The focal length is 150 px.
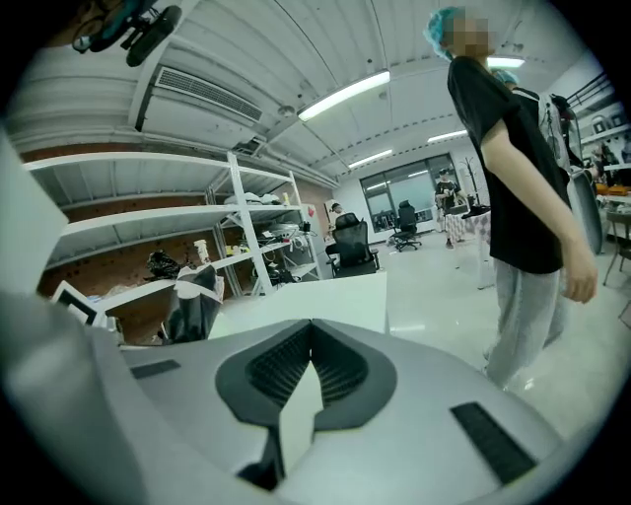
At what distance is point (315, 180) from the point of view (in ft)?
13.606

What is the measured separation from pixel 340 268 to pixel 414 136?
165.31 inches

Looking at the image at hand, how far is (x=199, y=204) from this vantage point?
4.748ft

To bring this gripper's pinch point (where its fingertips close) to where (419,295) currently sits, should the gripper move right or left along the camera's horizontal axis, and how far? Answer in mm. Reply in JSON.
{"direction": "right", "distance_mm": 1313}

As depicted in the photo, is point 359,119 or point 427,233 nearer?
point 359,119

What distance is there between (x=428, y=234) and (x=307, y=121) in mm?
4746

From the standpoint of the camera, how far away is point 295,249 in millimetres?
2287

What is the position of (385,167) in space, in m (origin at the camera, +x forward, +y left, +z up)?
(4.616, -2.596, 2.890)

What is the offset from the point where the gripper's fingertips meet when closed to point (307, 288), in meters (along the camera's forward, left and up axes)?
(0.665, 0.024, -0.160)

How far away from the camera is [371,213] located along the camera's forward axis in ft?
17.144

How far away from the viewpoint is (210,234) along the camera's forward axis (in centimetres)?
151.0

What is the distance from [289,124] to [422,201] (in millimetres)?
4865

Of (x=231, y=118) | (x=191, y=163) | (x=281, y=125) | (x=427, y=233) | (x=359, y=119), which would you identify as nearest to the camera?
(x=191, y=163)

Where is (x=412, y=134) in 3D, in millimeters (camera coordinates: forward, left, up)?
(2750, -2469, 2822)

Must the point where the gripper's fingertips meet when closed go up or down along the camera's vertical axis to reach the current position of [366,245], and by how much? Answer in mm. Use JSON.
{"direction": "up", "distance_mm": 97}

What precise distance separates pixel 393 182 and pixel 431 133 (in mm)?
2075

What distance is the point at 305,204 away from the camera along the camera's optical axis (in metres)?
2.308

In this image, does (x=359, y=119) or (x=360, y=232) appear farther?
(x=359, y=119)

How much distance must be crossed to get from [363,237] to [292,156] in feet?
8.535

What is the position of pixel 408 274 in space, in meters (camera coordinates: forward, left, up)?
(2.172, -1.561, -0.431)

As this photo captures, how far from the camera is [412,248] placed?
3.405 m

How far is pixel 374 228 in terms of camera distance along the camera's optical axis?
5.213 metres

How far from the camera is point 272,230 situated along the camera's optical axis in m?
1.877

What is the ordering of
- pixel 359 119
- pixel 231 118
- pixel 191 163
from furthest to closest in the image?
pixel 359 119
pixel 231 118
pixel 191 163

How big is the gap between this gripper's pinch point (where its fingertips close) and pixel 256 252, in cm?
129.2

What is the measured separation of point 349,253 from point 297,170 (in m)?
2.246

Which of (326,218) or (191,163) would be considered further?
(326,218)
